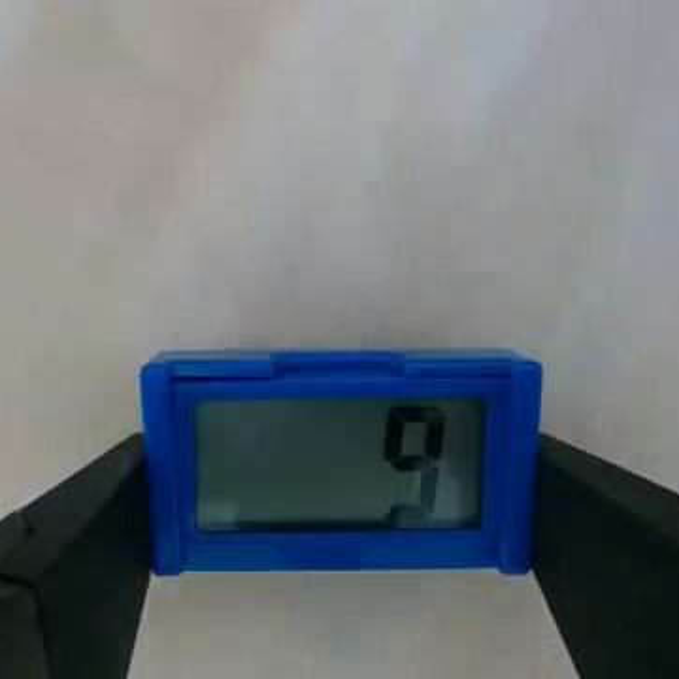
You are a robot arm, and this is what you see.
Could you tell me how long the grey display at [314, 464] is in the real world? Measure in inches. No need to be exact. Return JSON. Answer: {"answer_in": 2}
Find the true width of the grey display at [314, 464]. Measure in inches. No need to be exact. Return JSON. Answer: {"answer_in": 1}
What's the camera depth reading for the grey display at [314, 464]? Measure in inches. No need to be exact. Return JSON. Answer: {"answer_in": 4}
